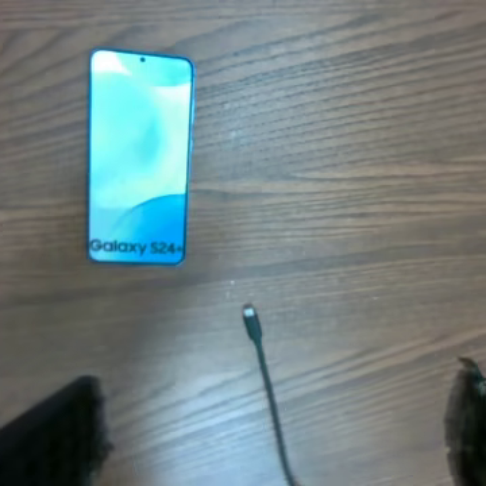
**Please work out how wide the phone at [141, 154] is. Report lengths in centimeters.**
About 7.3 centimeters.

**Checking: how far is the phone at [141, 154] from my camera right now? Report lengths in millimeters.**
About 327 millimeters.

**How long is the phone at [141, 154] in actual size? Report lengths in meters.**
About 0.155 meters.

